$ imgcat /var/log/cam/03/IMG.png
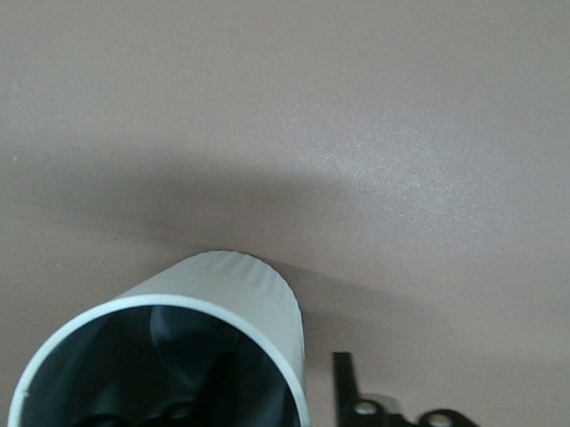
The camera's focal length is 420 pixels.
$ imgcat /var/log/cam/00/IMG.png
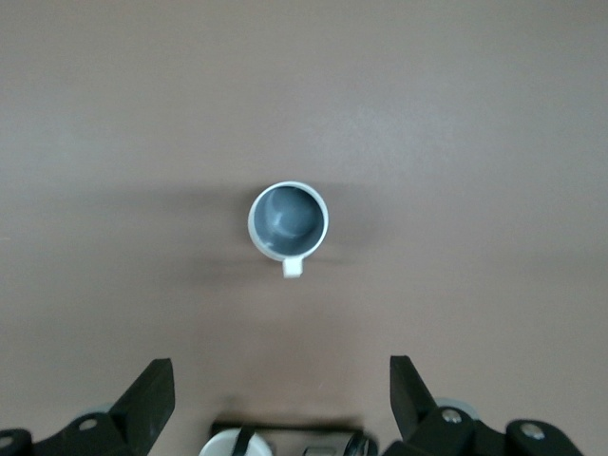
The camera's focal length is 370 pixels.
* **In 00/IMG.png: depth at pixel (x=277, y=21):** 43 cm
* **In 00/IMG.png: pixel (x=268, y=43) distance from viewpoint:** 44 cm
